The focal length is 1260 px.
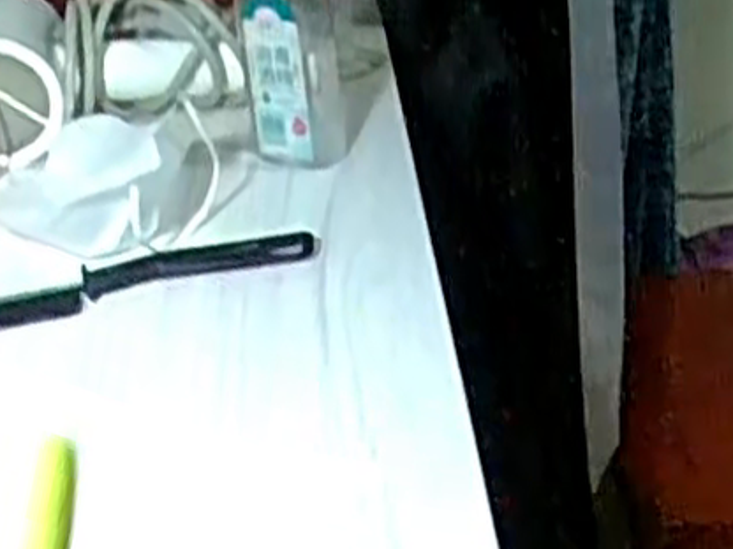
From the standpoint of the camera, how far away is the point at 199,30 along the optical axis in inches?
28.14

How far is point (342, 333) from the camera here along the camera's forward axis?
0.506 m

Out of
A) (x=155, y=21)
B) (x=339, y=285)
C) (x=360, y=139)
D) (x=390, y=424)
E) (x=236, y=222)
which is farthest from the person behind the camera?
(x=155, y=21)

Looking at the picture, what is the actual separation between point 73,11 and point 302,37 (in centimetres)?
15.2

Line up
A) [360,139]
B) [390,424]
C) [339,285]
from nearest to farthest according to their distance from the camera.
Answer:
[390,424] → [339,285] → [360,139]

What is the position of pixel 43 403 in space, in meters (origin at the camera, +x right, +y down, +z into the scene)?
(-0.135, 0.054, 0.521)

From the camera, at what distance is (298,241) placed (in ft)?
1.873

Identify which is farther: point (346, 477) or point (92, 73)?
point (92, 73)

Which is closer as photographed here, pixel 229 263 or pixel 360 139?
pixel 229 263

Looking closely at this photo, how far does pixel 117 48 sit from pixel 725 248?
1064 mm

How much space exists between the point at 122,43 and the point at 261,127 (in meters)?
0.150

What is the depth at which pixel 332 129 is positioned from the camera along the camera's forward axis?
2.119 ft

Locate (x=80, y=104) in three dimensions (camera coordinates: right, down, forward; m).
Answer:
(-0.163, -0.097, 0.709)

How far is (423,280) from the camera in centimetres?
54.5

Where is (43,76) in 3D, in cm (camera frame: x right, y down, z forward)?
(-17.9, -11.0, 68.8)

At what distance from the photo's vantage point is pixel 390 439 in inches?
18.13

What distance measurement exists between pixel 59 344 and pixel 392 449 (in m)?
0.169

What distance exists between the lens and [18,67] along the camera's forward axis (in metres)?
0.679

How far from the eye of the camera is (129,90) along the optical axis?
78.7 centimetres

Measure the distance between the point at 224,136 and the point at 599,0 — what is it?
258 millimetres

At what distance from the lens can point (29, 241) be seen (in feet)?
1.941

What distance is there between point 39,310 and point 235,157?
0.174m

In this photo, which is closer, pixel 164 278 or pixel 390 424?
pixel 390 424
